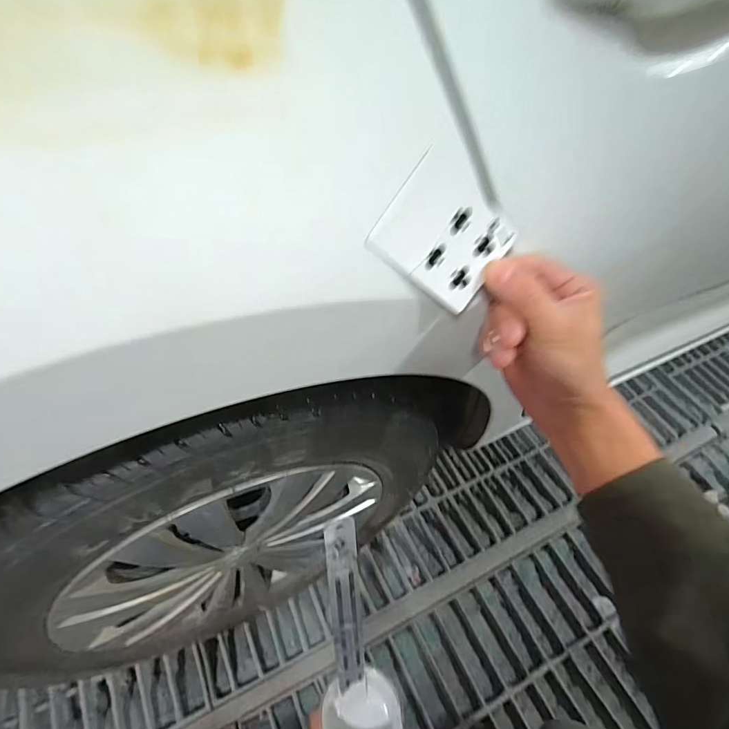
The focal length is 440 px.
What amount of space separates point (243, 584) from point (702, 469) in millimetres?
945

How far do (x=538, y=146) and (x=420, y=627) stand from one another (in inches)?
45.72

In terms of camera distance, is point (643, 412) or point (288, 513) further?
point (643, 412)

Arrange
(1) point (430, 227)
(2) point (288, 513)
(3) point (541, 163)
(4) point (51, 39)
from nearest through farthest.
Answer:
(4) point (51, 39) → (1) point (430, 227) → (2) point (288, 513) → (3) point (541, 163)

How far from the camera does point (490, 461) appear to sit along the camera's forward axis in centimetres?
95.8

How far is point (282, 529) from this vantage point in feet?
1.768

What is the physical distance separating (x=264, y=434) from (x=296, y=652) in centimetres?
57.1

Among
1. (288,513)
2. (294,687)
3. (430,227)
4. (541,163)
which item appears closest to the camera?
(430,227)

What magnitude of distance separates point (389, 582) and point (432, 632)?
104 mm

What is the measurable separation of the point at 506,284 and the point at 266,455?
9.17 inches

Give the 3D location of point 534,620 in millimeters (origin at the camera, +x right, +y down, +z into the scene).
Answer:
(300, 451, 796)

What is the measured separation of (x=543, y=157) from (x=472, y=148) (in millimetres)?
1139

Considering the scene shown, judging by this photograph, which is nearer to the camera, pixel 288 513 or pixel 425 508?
pixel 288 513

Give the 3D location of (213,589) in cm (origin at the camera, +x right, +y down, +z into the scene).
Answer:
(-19.5, 28.9, 57.6)

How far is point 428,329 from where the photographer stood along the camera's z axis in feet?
0.948

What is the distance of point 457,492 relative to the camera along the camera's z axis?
91.1 centimetres

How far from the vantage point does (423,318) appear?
277 mm

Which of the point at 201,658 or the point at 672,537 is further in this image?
the point at 201,658

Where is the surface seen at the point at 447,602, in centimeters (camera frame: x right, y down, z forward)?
(14.6, 41.9, 79.4)

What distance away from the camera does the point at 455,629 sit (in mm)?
773

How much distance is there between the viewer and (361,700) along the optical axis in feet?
1.679

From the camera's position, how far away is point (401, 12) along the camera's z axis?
174mm

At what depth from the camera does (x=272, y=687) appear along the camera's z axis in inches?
27.52
